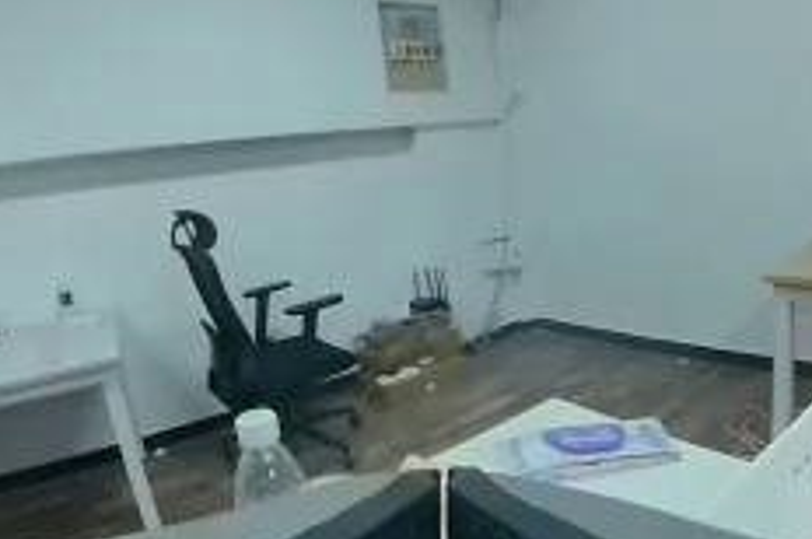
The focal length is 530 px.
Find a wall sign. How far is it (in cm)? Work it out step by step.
Position in the image: (411, 50)
Opposite edges: (408, 5), (419, 92)
Span in pixels = √((419 - 408)² + (92 - 5)²) = 88 px
True span ≈ 55.5 cm
Depth = focal length · true span / span in pixels = 530 · 55.5 / 88 = 334.3 cm
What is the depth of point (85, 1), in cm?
213.4
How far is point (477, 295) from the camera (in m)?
3.431
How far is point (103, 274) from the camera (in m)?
2.207
